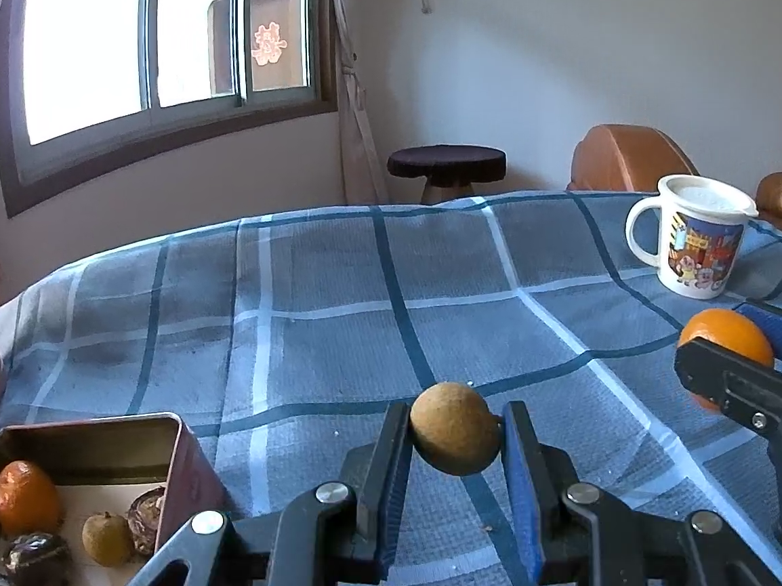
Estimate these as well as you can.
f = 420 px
Question: Supposing the image were spun a quarter turn four times, would the small round tan-brown fruit at (457, 433) lie to the right or left of the orange at (728, 329)?
Answer: Left.

Question: Always grabbing the leftmost remaining item in view, which of the orange at (728, 329) or the small round tan-brown fruit at (457, 433) gets picked second?
Answer: The orange.

